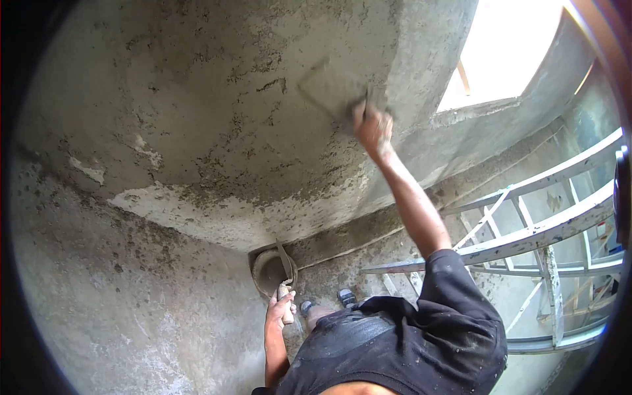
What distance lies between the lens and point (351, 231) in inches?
55.74

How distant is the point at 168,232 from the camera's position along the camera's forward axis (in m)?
0.565

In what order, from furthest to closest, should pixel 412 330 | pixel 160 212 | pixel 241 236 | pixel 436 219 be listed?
pixel 241 236 → pixel 160 212 → pixel 436 219 → pixel 412 330

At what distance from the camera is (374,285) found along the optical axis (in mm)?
1362

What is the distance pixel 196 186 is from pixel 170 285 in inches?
13.86

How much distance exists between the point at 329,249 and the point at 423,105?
1104mm

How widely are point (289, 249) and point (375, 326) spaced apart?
1.167 metres

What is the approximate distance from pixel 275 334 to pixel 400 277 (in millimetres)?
1152

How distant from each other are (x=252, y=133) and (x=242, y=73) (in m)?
0.141

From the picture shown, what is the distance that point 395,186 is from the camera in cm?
39.9

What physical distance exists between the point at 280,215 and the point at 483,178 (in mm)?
1776

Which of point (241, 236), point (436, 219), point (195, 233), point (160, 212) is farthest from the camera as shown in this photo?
point (241, 236)

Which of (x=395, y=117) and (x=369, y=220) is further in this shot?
(x=369, y=220)

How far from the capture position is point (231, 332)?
66.6 centimetres

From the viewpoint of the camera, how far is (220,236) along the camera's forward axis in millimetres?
820

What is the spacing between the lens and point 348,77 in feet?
1.060

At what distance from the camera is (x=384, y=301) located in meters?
0.401

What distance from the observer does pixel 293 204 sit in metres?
0.798

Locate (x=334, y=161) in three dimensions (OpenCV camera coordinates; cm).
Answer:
(4.6, -10.7, 60.2)

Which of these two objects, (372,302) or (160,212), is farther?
(160,212)

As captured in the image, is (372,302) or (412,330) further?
(372,302)

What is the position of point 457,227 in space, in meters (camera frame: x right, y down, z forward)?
(1.181, 0.260, 1.429)

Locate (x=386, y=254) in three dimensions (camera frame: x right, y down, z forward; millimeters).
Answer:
(500, 432, 1425)
